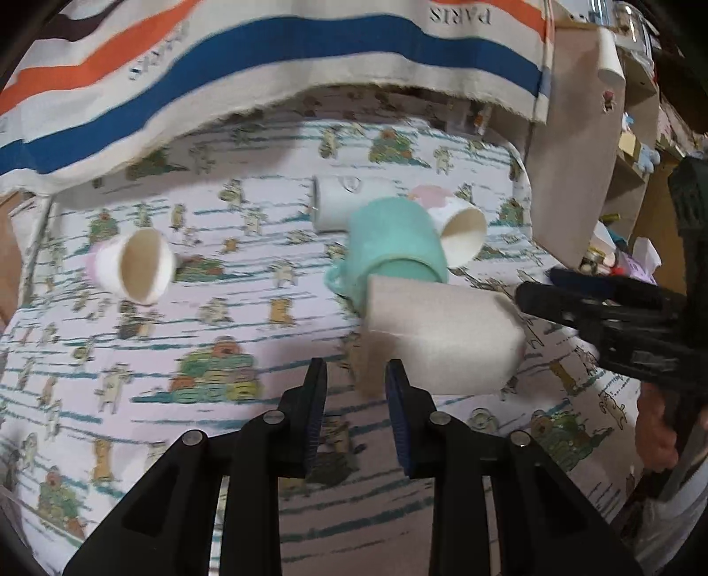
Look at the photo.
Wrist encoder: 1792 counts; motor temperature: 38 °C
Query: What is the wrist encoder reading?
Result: 1792 counts
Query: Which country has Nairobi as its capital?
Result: Kenya
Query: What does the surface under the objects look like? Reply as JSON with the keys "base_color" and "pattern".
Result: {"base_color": "white", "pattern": "small drawings and teal lines"}
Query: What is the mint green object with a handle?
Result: It is a mug.
Query: How far does the camera sit from the cloth at [176, 336]? In inches, please. Tell me briefly.
Result: Close to 8.0 in.
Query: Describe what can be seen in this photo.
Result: Several cups and a mug lie on a patterned surface, along with a pale, blocky object. Black gripper fingers reach in from the bottom, and another black device is at the right near a person's hand. A striped cloth hangs across the top, and cluttered shelves are in the background.
